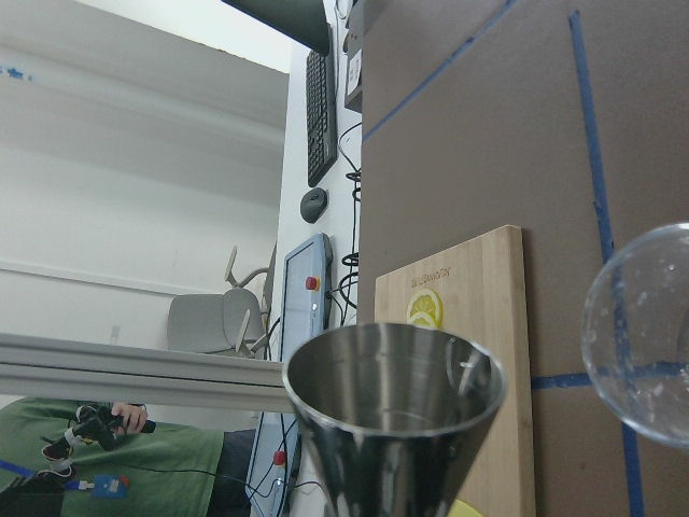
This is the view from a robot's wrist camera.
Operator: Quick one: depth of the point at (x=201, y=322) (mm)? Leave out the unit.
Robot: 2350
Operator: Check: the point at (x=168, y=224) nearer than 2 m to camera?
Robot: Nope
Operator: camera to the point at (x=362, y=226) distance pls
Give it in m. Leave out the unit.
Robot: 0.766
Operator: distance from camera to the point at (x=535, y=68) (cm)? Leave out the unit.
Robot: 48.7
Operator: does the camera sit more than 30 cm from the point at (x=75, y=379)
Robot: Yep
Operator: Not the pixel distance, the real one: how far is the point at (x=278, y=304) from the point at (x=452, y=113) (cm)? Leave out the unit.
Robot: 82.9
